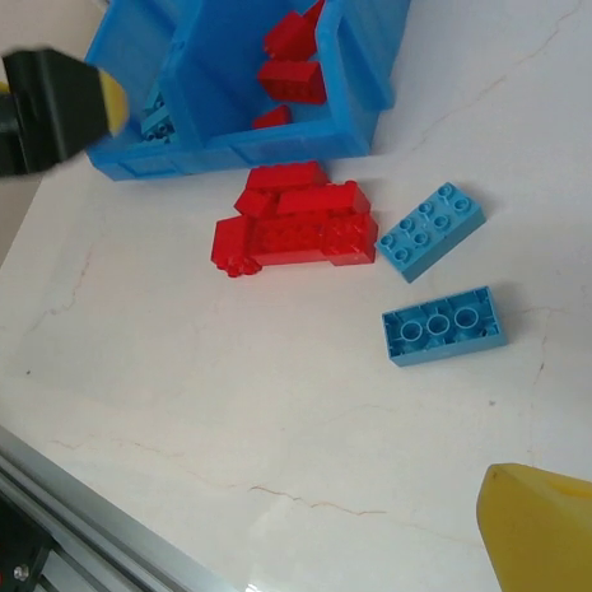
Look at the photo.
**Question:** Were the photo reflected across its vertical midline, where would the blue tray seen at (196, 47) end up, left or right?
**Answer:** right

**Question:** Would the part of the blue tray seen at (196, 47) survive a crop that discards the right half of the image?
**Answer:** yes

